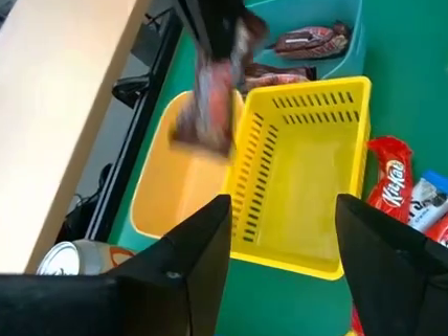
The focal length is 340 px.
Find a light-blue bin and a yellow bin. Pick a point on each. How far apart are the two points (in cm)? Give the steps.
Light-blue bin: at (318, 6), depth ≈ 33.8 cm
Yellow bin: at (304, 129), depth ≈ 33.5 cm
Difference across the image ≈ 12.4 cm
Depth difference = 33.8 - 33.5 = 0.3 cm
Distance = √(difference across the image² + depth difference²) = √(12.4² + 0.3²) = 12.4 cm
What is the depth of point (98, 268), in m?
0.254
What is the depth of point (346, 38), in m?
0.330
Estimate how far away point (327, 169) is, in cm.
30.7
